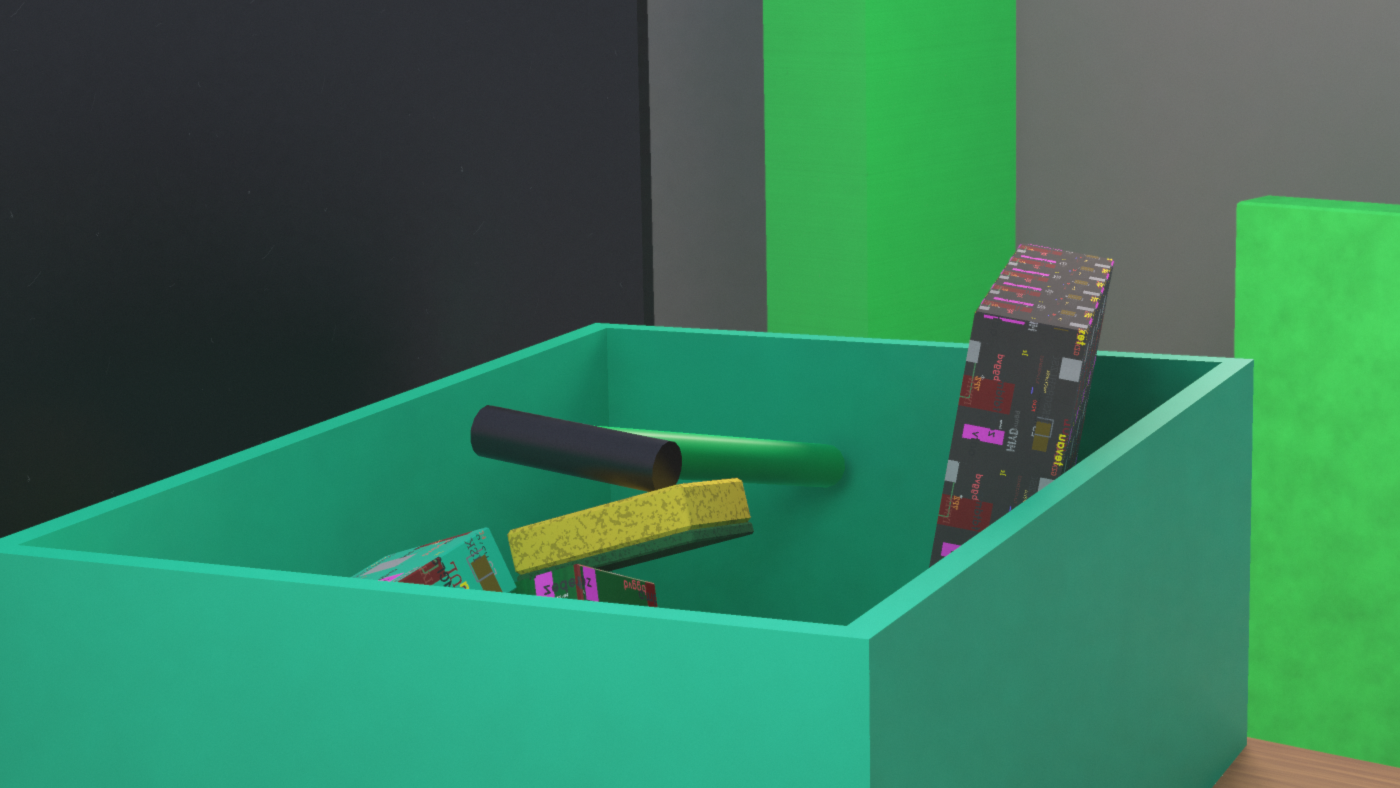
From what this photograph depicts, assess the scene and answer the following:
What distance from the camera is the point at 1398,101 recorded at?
4.769 m

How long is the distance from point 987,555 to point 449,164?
0.706 metres

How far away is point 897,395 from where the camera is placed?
1.663 meters

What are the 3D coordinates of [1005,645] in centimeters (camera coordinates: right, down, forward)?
(12.7, 10.4, 120.3)

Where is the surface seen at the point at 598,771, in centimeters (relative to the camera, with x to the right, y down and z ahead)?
(-3.9, 14.4, 110.6)

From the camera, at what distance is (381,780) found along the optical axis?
3.764ft

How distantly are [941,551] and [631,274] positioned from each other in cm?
58.3

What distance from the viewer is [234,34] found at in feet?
5.533

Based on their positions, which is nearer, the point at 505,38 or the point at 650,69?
the point at 505,38

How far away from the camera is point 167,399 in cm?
169.2

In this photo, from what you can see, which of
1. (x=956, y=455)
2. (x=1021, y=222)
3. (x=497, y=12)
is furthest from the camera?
(x=1021, y=222)

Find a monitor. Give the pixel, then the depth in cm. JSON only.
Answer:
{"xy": [295, 216], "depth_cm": 172.8}

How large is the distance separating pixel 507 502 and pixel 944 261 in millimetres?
2862

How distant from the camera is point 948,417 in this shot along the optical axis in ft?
5.421

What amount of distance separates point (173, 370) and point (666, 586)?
319 millimetres

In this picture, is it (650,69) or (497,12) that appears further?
(650,69)

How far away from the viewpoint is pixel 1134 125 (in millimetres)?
4896

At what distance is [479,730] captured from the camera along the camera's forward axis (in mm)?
1125
